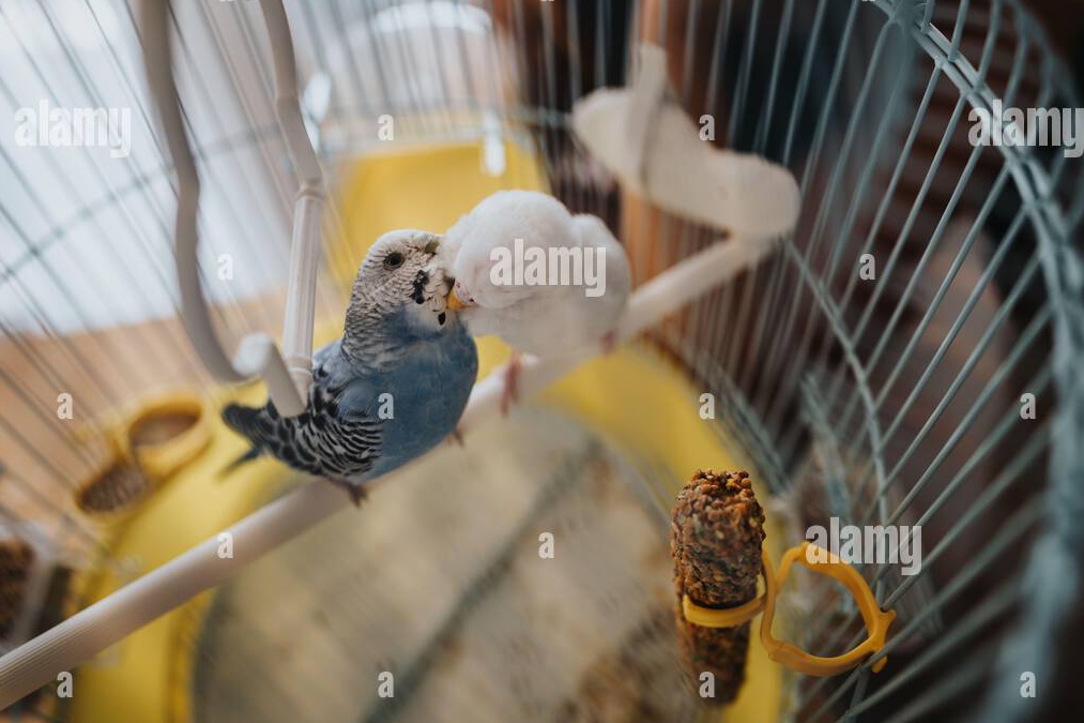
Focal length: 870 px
Can you estimate how wide the blue budgie at column 377, row 375 actually is?
[A] 4.7 inches
[B] 2.3 inches
[C] 1.2 inches
[D] 9.4 inches
[B]
How far away from the viewer does the blue budgie at column 377, row 375 sit?
[A] 24.3 inches
[B] 13.2 inches
[C] 7.2 inches
[B]
How far away does the white budgie at column 535, row 277 sit from the point where this was shot?
[A] 21.3 inches
[B] 36.2 inches
[C] 7.4 inches
[D] 12.5 inches
[D]
